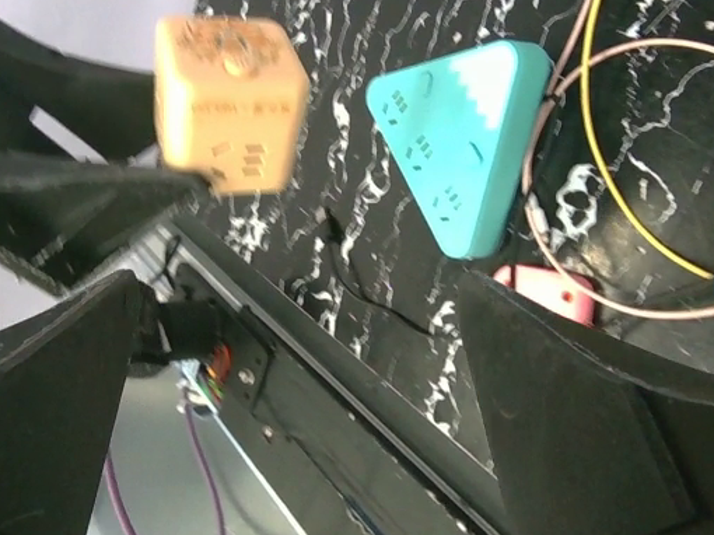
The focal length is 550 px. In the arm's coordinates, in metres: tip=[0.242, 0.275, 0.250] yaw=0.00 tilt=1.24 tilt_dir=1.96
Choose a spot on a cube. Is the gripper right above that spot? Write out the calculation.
Cube: pixel (231, 105)
Spot straight below the gripper: (622, 297)
Error right in the picture ~ -0.049 m
Error up in the picture ~ 0.069 m
Picture right, in the arm's axes = (cos(yaw), sin(yaw)) = (cos(0.00), sin(0.00)) = (1.000, 0.000)
Picture up, in the arm's axes = (-sin(yaw), cos(yaw)) = (0.000, 1.000)
Move = error right * picture right + error up * picture up = -0.049 * (1.000, 0.000) + 0.069 * (0.000, 1.000) = (-0.049, 0.069) m
Target = tip + move = (0.242, 0.275) + (-0.049, 0.069) = (0.193, 0.344) m
Length of the move = sqrt((-0.049)**2 + 0.069**2) = 0.085 m
Lined up (within 0.02 m)? 0.085 >= 0.02, so no
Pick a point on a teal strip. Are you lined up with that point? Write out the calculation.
Teal strip: pixel (459, 143)
Spot straight below the gripper: (622, 297)
Error right in the picture ~ -0.068 m
Error up in the picture ~ 0.096 m
Picture right, in the arm's axes = (cos(yaw), sin(yaw)) = (cos(0.00), sin(0.00)) = (1.000, 0.000)
Picture up, in the arm's axes = (-sin(yaw), cos(yaw)) = (0.000, 1.000)
Move = error right * picture right + error up * picture up = -0.068 * (1.000, 0.000) + 0.096 * (0.000, 1.000) = (-0.068, 0.096) m
Target = tip + move = (0.242, 0.275) + (-0.068, 0.096) = (0.174, 0.371) m
Length of the move = sqrt((-0.068)**2 + 0.096**2) = 0.118 m
Lined up (within 0.02 m)? 0.118 >= 0.02, so no
